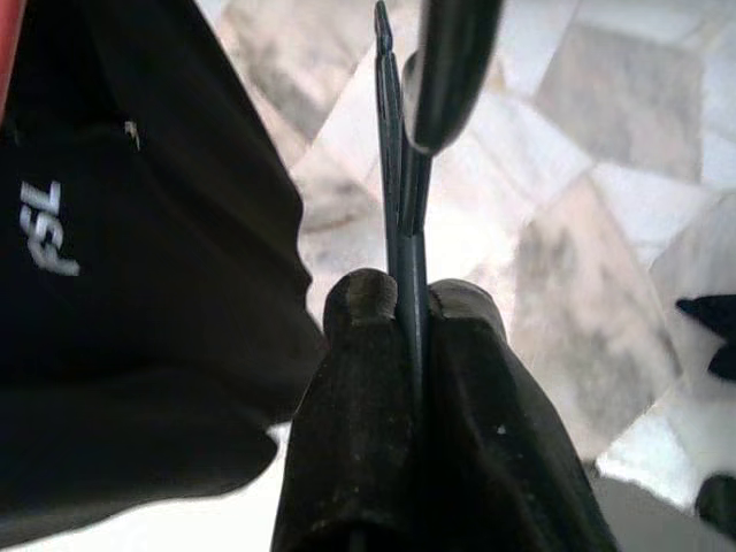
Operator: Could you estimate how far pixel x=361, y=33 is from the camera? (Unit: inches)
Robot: about 34 inches
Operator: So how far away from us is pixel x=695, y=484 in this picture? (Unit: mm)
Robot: about 637 millimetres
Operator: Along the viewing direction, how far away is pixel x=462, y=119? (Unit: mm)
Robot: about 70 millimetres
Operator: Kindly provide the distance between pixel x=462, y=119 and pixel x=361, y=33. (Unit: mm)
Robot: about 899 millimetres
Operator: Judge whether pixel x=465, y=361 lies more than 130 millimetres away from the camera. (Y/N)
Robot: N
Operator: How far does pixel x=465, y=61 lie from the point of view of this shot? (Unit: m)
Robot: about 0.06 metres
